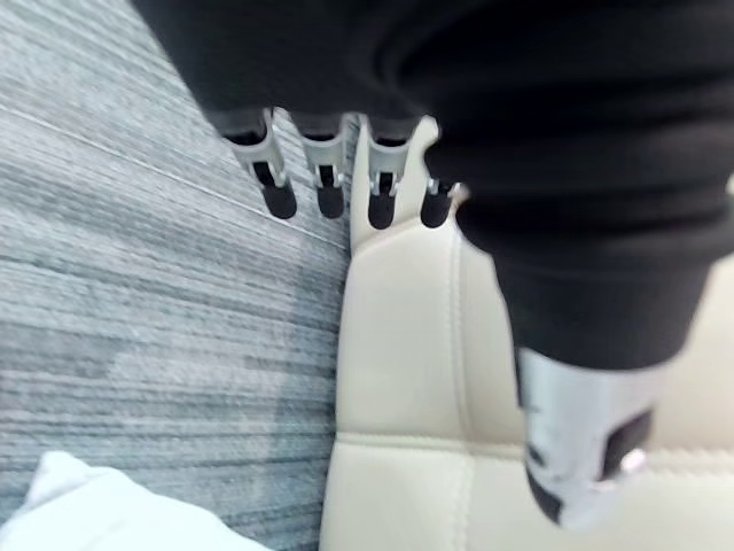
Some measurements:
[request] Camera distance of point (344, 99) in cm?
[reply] 7.5cm
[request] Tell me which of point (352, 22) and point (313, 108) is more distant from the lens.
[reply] point (313, 108)
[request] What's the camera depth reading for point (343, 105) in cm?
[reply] 7.7cm
